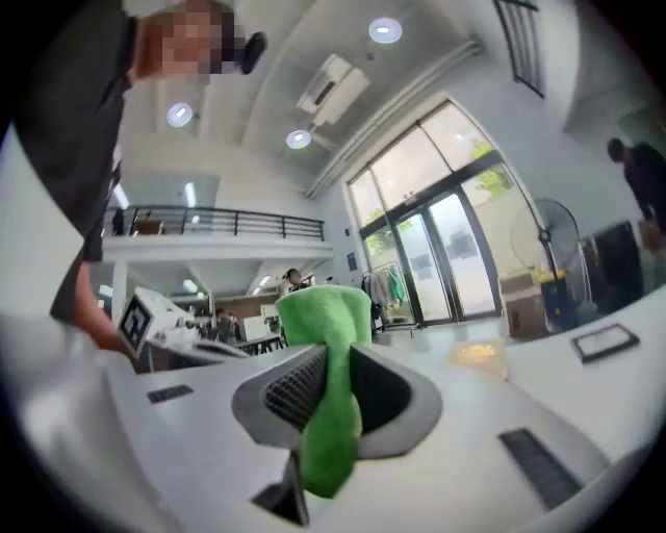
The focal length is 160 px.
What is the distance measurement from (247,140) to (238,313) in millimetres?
6911

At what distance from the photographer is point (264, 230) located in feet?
12.541

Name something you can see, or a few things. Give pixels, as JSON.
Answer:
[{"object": "green fabric", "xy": [330, 401]}]

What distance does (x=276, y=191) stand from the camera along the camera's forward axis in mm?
4333

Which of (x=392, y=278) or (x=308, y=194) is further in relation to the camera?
(x=308, y=194)

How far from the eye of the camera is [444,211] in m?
2.567

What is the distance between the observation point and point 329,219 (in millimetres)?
4843

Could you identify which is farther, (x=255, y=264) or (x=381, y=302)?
(x=255, y=264)

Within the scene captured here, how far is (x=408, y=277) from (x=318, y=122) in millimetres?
4259

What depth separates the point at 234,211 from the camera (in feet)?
11.289

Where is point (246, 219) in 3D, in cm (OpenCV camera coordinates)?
(-234.6, -110.4, 352.4)

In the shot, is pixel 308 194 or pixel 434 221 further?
pixel 308 194

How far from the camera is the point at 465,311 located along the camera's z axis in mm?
2322

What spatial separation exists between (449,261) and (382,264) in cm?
153.7

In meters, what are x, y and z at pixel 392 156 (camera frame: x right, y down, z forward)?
(1.329, -2.649, 3.352)

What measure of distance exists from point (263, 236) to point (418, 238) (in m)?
3.488

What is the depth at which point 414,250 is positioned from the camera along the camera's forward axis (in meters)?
3.102

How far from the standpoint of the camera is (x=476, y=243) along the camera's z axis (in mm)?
2164
